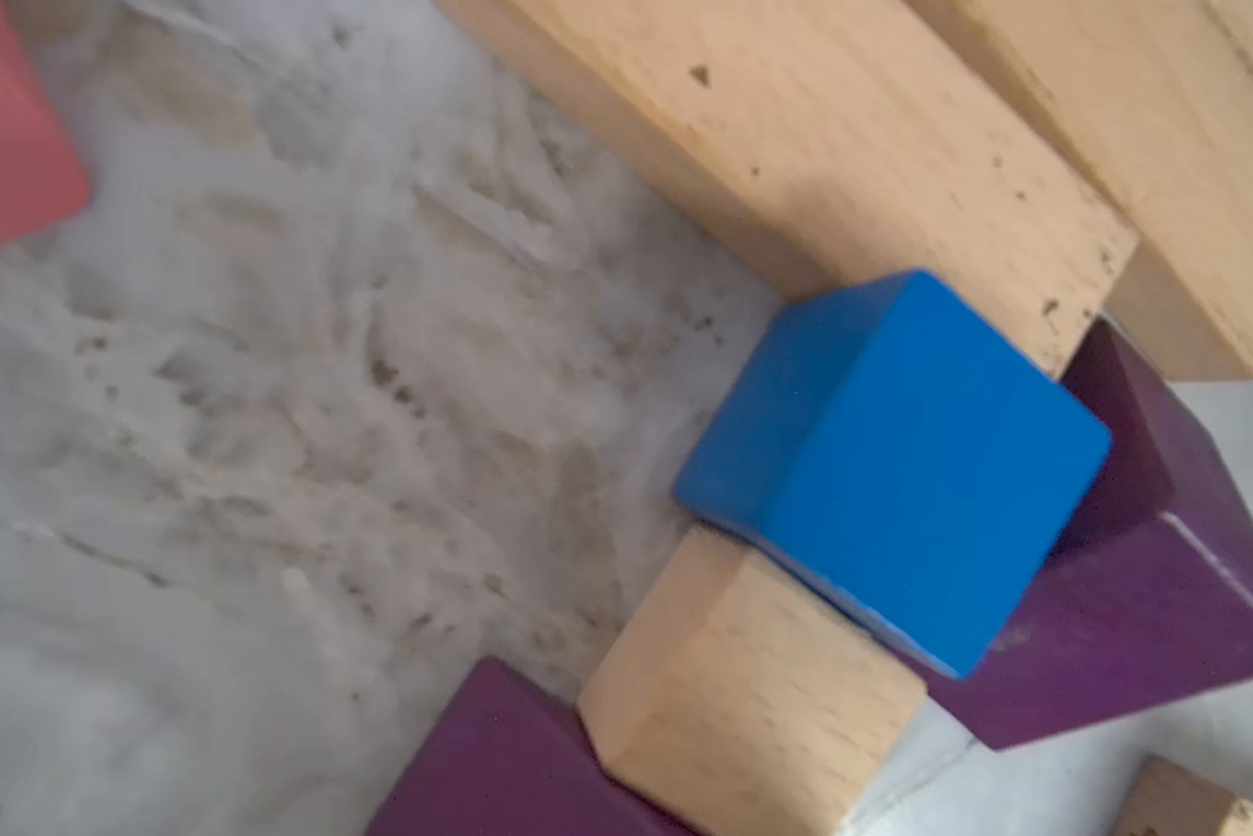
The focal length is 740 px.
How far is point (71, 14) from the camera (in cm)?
7.8
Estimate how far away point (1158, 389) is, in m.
0.099
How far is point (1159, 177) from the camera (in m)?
0.089
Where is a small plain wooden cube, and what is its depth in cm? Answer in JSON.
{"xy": [748, 709], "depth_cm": 7.9}
